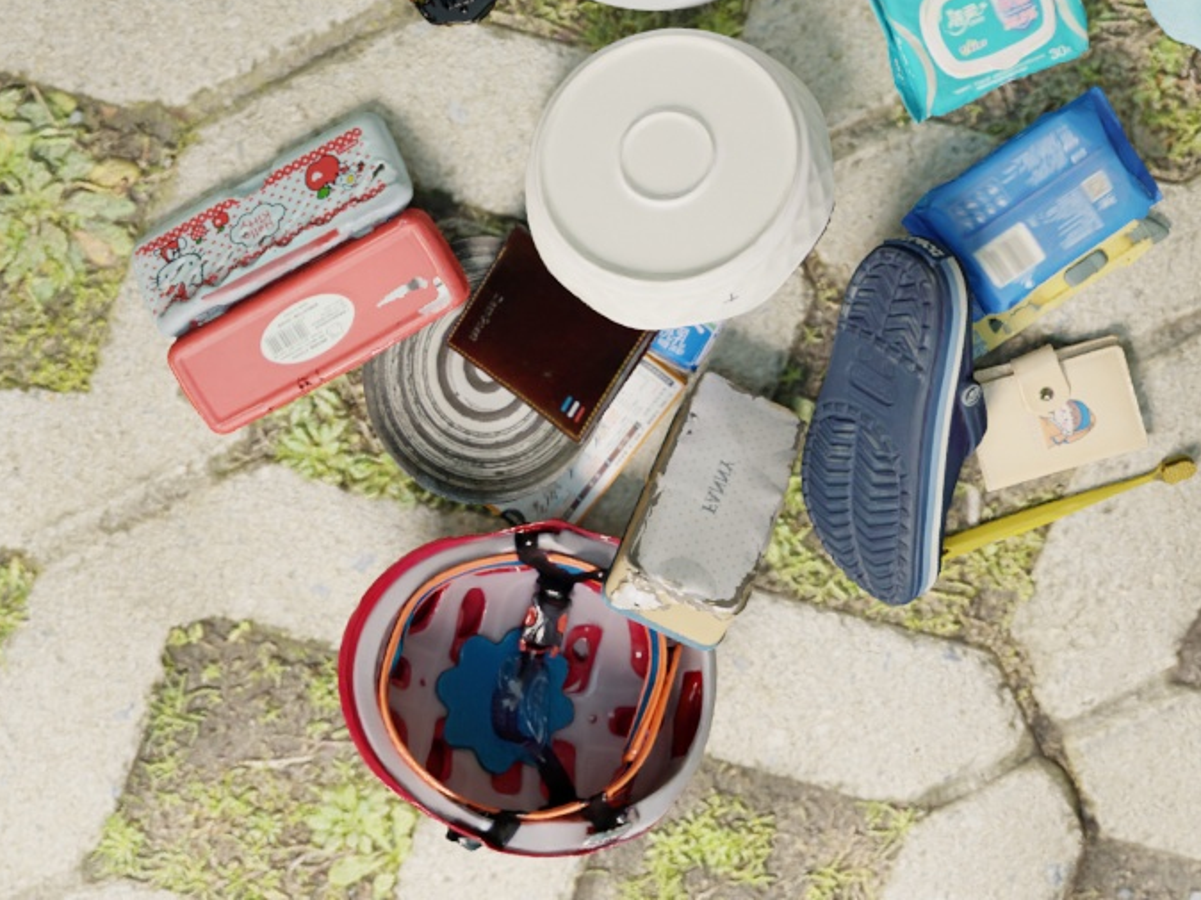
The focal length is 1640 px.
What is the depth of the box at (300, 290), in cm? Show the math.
Opposite edges: (167, 361), (429, 216)
True span ≈ 19.9 cm
Span in pixels = √((429 − 167)² + (361 − 216)²) = 299 px
Depth = focal length × true span ÷ span in pixels = 1640 × 19.9 ÷ 299 = 109.2 cm
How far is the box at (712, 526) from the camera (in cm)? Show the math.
Opposite edges: (758, 396), (658, 632)
True span ≈ 16.6 cm
Span in pixels = √((758 − 658)² + (632 − 396)²) = 256 px
Depth = focal length × true span ÷ span in pixels = 1640 × 16.6 ÷ 256 = 106.3 cm
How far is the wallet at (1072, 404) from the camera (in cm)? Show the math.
Opposite edges: (975, 452), (1139, 406)
True span ≈ 11.6 cm
Span in pixels = √((1139 − 975)² + (452 − 406)²) = 170 px
Depth = focal length × true span ÷ span in pixels = 1640 × 11.6 ÷ 170 = 111.9 cm
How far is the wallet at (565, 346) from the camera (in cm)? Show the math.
Opposite edges: (481, 283), (619, 387)
True span ≈ 11.3 cm
Span in pixels = √((619 − 481)² + (387 − 283)²) = 173 px
Depth = focal length × true span ÷ span in pixels = 1640 × 11.3 ÷ 173 = 107.1 cm
